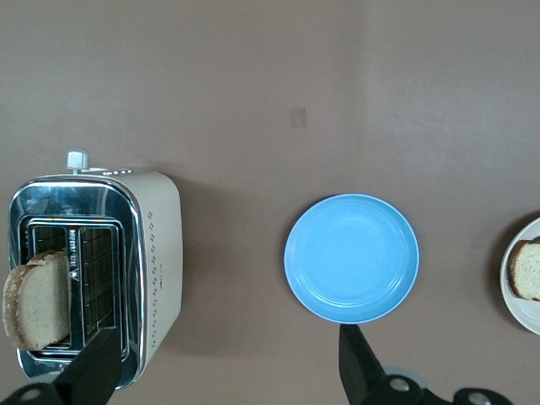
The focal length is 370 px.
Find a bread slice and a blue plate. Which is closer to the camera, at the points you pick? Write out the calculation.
Bread slice: at (36, 288), depth ≈ 38.4 cm
Blue plate: at (351, 250), depth ≈ 56.2 cm
Compare the depths: 38.4 < 56.2
Answer: bread slice
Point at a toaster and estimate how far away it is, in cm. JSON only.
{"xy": [114, 219], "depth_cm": 39.4}
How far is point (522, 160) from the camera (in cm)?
54.2
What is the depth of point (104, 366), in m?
0.133
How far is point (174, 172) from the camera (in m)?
0.570
